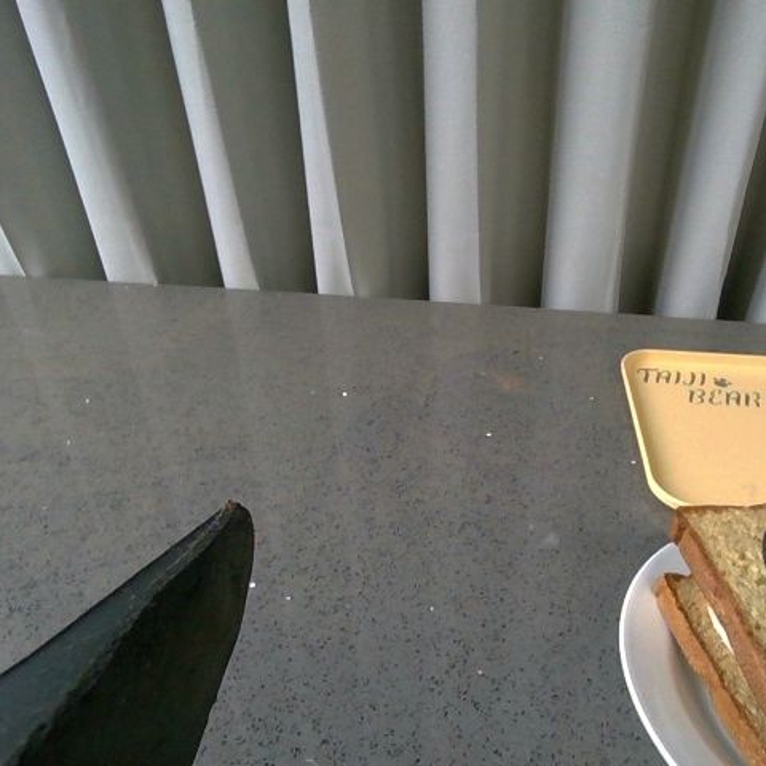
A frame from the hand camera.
1. To center the plate at (667, 693) on the gripper's axis, what sideways and vertical motion is required?
A: right: 98 mm, then up: 210 mm
B: left: 98 mm, then up: 210 mm
C: left: 98 mm, then down: 210 mm
D: right: 98 mm, then down: 210 mm
D
2. Along the gripper's pointing direction, would the plate at (667, 693) lie beyond a 48 mm advance?
A: Yes
B: No
A
